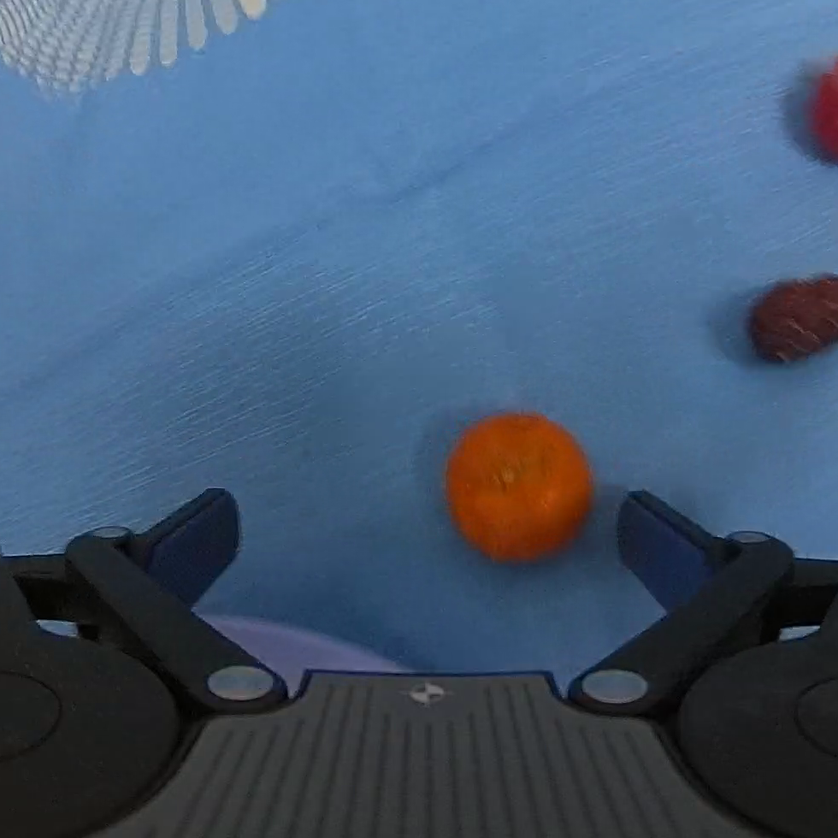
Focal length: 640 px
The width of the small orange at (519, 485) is 3.6 cm.
